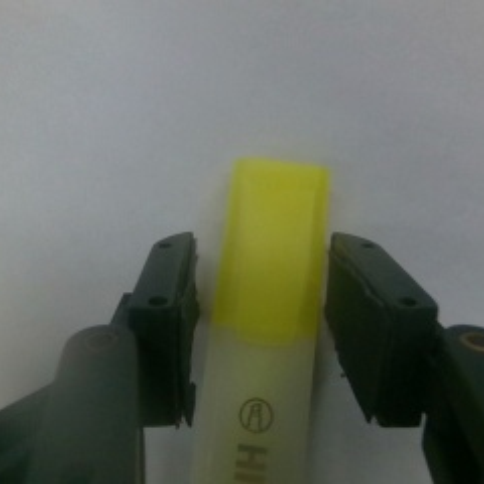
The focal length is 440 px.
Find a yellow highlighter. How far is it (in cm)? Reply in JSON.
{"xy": [251, 418], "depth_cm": 9.4}
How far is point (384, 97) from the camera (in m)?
0.115
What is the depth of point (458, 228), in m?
0.111
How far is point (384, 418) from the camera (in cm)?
7.3
